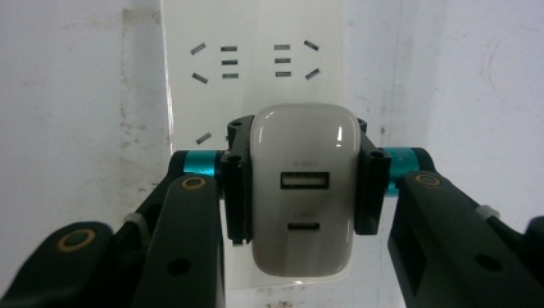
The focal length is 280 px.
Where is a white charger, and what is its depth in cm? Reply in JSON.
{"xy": [304, 144], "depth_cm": 8.8}
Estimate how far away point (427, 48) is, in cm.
16.6
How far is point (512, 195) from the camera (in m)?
0.176
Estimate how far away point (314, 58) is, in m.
0.132
